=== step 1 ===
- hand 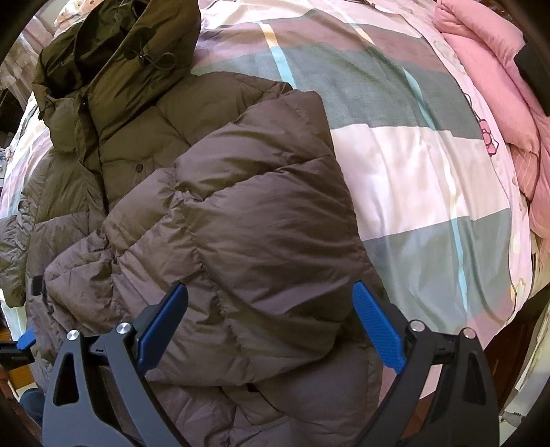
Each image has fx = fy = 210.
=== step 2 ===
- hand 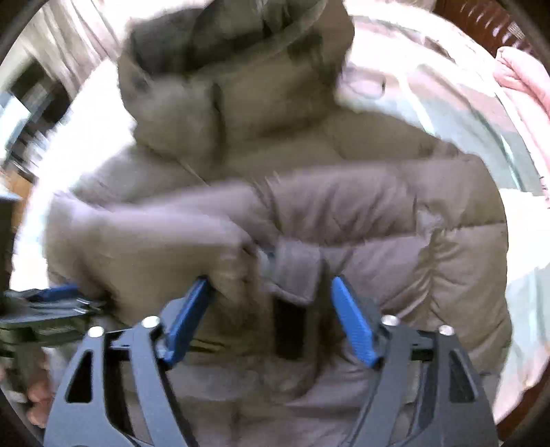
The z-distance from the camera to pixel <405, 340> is 2 inches.
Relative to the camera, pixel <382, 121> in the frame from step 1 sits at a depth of 12 inches.
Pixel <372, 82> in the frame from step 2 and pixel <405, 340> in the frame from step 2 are 14 inches apart.
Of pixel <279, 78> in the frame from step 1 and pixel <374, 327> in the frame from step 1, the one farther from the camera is pixel <279, 78> in the frame from step 1.
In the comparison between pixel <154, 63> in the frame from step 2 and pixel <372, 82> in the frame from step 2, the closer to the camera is pixel <154, 63> in the frame from step 2.
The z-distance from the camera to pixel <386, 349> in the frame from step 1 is 3 inches.
